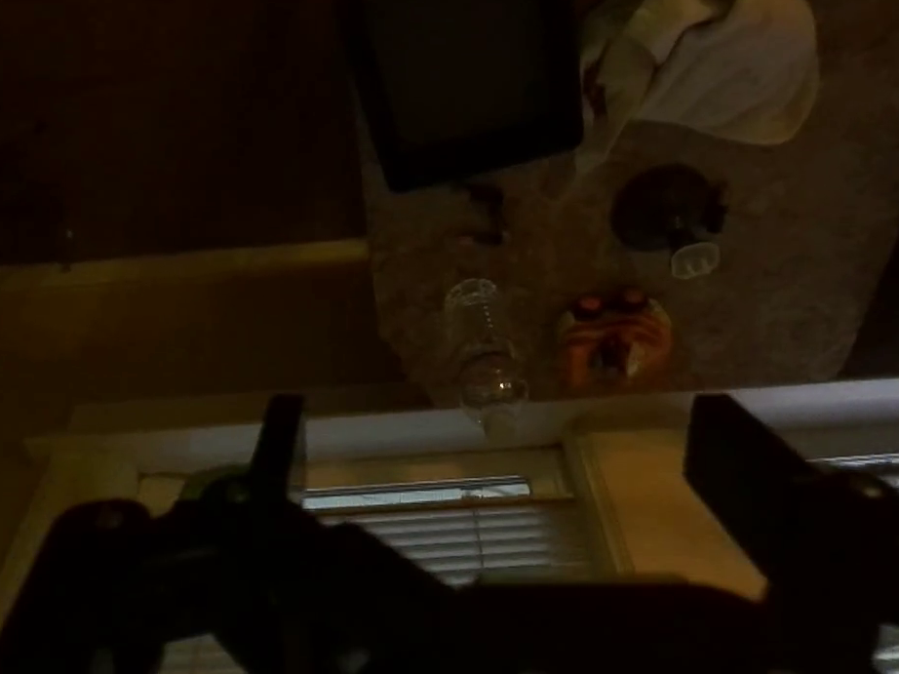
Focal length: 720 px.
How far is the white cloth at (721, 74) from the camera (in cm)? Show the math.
Real size ≈ 20.2 cm
Opposite edges: (583, 74), (818, 74)
Size in the image = 818 − 583 = 235 px
Distance from the camera = focal length × real size ÷ size in the image = 720 × 20.2 ÷ 235 = 61.9 cm
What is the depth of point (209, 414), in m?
0.98
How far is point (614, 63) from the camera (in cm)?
56.5
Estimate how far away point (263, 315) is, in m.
1.20
